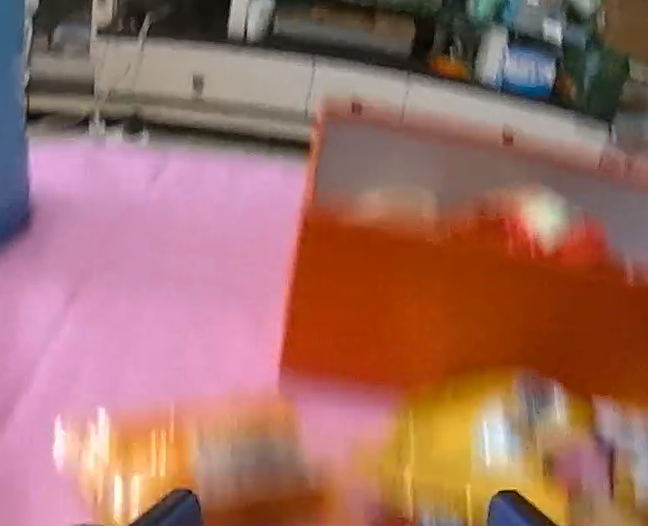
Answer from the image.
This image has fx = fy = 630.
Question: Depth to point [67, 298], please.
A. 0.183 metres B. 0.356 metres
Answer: B

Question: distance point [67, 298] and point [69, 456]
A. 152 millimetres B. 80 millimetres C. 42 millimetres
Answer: A

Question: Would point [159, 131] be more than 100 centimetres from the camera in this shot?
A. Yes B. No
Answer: A

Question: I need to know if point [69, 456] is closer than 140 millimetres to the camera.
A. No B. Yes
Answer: A

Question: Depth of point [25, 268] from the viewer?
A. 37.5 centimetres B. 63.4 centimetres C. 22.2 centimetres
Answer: A

